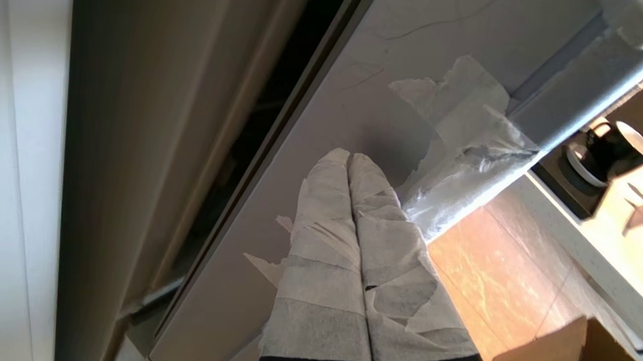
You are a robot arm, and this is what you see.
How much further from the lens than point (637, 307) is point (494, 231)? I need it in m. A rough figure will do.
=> Estimated 1.5 m.
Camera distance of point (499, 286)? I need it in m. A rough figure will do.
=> Estimated at 1.8 m.
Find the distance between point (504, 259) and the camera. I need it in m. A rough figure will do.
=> I'd estimate 2.0 m.
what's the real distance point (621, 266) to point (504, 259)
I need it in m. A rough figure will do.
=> That's roughly 1.4 m.
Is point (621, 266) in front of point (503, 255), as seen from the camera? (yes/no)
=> Yes.
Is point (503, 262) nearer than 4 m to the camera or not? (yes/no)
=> Yes.
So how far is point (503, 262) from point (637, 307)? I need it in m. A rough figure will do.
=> Around 1.4 m, point to point.
